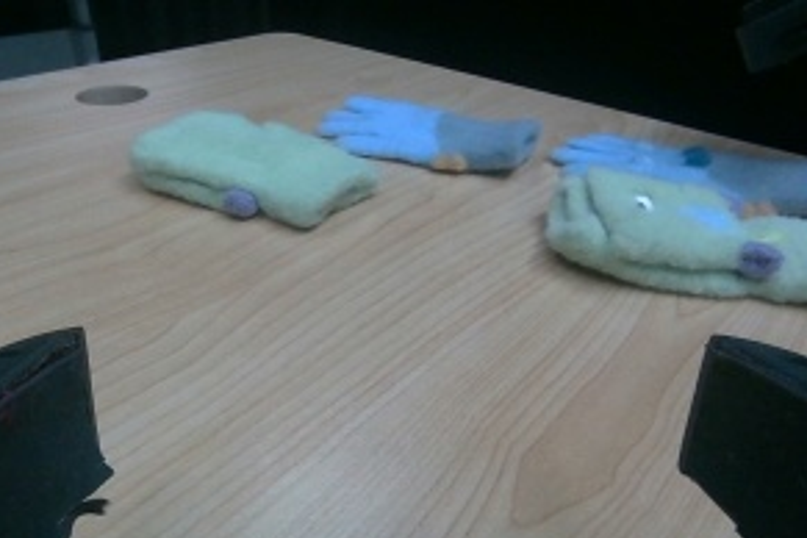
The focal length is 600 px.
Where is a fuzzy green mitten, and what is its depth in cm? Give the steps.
Location: (245, 167)
Edge pixels: (135, 144), (371, 194)
Apparent size = √((371 − 135)² + (194 − 144)²) = 241 px
Physical size ≈ 11.7 cm
Distance = focal length × physical size / apparent size = 600 × 11.7 / 241 = 29.1 cm
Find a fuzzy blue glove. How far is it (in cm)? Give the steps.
Location: (428, 137)
Edge pixels: (323, 121), (532, 152)
Apparent size = √((532 − 323)² + (152 − 121)²) = 211 px
Physical size ≈ 12.7 cm
Distance = focal length × physical size / apparent size = 600 × 12.7 / 211 = 36.1 cm
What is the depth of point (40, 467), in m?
0.073
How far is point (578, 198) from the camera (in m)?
0.262
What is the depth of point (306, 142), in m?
0.307
